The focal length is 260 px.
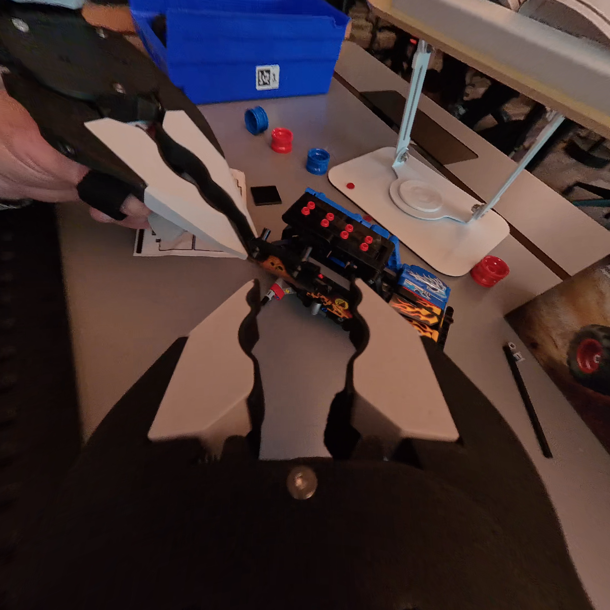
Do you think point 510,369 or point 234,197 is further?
point 510,369

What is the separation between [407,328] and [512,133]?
7.178 feet

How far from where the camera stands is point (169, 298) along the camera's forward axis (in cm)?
23.0

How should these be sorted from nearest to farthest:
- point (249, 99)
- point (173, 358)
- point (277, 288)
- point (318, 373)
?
1. point (173, 358)
2. point (318, 373)
3. point (277, 288)
4. point (249, 99)

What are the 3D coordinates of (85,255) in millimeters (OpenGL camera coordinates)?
(-204, 46, -239)

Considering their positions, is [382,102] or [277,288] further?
[382,102]

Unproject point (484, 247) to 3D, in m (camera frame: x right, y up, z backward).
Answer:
(0.226, 0.072, -0.322)

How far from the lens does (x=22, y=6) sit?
130mm

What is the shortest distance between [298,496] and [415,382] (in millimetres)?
45

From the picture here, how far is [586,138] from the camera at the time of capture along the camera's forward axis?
2.298m

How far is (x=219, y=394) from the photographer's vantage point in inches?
2.77

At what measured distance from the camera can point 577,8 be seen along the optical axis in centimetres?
15.3

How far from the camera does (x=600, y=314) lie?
0.201 meters

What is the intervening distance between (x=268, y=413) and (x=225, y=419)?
0.139 metres

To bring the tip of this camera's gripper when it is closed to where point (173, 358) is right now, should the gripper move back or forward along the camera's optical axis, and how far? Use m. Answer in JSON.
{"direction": "back", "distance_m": 0.071}

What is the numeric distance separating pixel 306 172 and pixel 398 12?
0.169 metres

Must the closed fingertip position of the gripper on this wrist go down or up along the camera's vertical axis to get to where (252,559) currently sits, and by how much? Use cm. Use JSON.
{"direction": "down", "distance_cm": 5.5}

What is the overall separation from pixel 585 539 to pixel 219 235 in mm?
328

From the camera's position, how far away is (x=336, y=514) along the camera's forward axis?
0.045m

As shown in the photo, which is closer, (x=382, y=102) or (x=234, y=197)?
(x=234, y=197)

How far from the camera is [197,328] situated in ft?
0.309

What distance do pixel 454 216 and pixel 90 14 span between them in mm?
720

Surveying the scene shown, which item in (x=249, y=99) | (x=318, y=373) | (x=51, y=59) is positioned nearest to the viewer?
(x=51, y=59)

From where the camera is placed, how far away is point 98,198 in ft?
0.486

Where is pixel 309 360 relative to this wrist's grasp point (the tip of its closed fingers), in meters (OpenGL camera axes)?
(0.003, -0.062, -0.067)

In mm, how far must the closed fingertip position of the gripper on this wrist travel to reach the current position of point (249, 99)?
447

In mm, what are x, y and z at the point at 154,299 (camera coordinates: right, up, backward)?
(-133, 5, -227)
